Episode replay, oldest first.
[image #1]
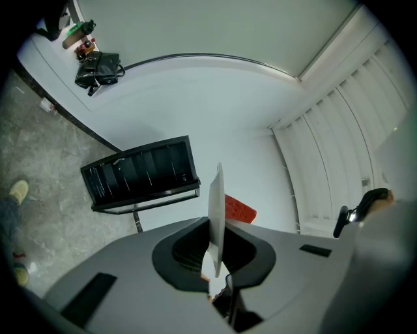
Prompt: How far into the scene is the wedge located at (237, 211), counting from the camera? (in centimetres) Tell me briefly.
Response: I'd say 13.2 cm.

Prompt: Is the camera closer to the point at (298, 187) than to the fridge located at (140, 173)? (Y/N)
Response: N

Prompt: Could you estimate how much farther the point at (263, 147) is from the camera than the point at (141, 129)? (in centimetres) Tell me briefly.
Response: The point at (263, 147) sits 71.4 cm further back.

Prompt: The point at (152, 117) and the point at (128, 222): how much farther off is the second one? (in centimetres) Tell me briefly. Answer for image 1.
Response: I'd say 20.4 cm.

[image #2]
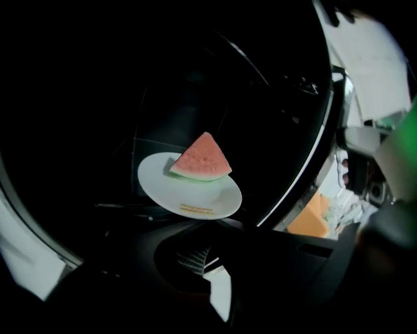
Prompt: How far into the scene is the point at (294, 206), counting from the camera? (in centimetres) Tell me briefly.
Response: It's about 19.1 cm away.

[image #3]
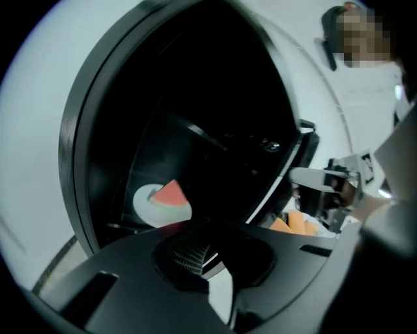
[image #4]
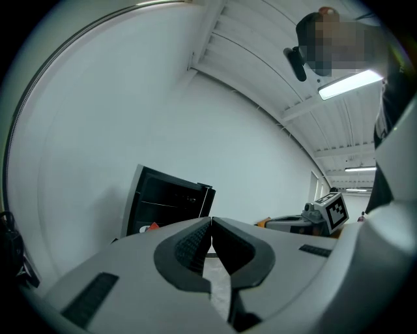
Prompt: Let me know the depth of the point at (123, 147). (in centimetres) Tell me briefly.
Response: 65.6 cm or so.

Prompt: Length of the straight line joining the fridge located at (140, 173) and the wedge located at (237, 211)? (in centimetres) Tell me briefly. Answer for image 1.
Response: They're about 100.7 cm apart.

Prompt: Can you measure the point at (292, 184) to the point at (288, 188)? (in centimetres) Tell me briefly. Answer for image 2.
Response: Roughly 1.5 cm.

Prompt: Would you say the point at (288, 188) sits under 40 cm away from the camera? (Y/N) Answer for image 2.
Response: Y

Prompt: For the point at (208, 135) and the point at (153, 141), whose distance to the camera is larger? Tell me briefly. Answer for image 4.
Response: The point at (208, 135) sits farther back.

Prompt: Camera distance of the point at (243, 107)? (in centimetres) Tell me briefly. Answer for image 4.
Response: Its depth is about 148.4 cm.

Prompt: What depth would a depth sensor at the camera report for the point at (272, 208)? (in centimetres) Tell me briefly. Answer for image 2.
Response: Somewhere near 22.5 cm.

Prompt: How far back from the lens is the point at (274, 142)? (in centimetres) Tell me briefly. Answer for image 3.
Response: Close to 23.7 cm.

